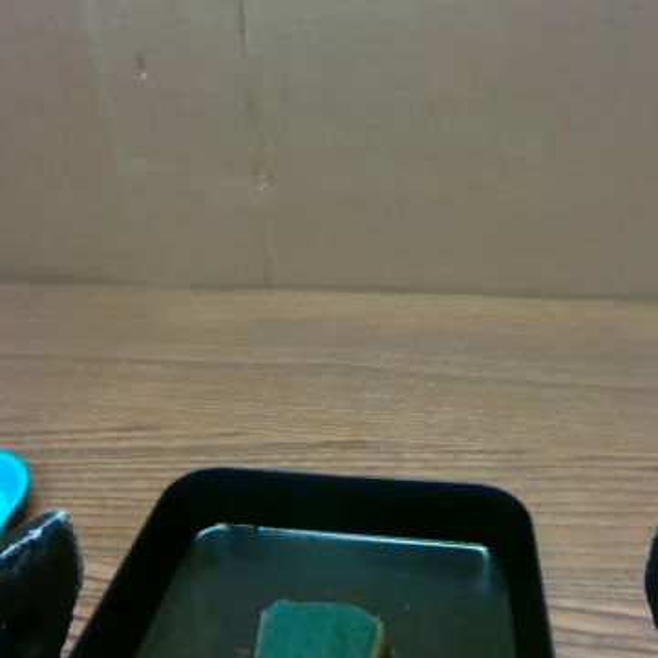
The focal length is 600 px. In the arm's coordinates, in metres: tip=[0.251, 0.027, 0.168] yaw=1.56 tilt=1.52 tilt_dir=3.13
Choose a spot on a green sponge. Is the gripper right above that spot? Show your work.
Green sponge: at (306, 629)
Spot straight below the gripper: below the picture
Error right in the picture: about -0.026 m
Error up in the picture: about 0.093 m
Picture right, in the arm's axes = (cos(yaw), sin(yaw)) = (cos(1.56), sin(1.56)) = (0.011, 1.000)
Picture up, in the arm's axes = (-sin(yaw), cos(yaw)) = (-1.000, 0.011)
Move = error right * picture right + error up * picture up = -0.026 * (0.011, 1.000) + 0.093 * (-1.000, 0.011) = (-0.093, -0.025) m
Target = tip + move = (0.251, 0.027) + (-0.093, -0.025) = (0.158, 0.002) m
Distance to move = sqrt((-0.093)^2 + (-0.025)^2) = 0.096 m
Lined up (within 0.02 m)? 0.096 >= 0.02, so no
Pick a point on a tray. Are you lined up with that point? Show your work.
Tray: at (408, 549)
Spot straight below the gripper: below the picture
Error right in the picture: about 0.022 m
Error up in the picture: about 0.160 m
Picture right, in the arm's axes = (cos(yaw), sin(yaw)) = (cos(1.56), sin(1.56)) = (0.011, 1.000)
Picture up, in the arm's axes = (-sin(yaw), cos(yaw)) = (-1.000, 0.011)
Move = error right * picture right + error up * picture up = 0.022 * (0.011, 1.000) + 0.160 * (-1.000, 0.011) = (-0.160, 0.024) m
Target = tip + move = (0.251, 0.027) + (-0.160, 0.024) = (0.091, 0.051) m
Distance to move = sqrt((-0.160)^2 + 0.024^2) = 0.162 m
Lined up (within 0.02 m)? 0.162 >= 0.02, so no
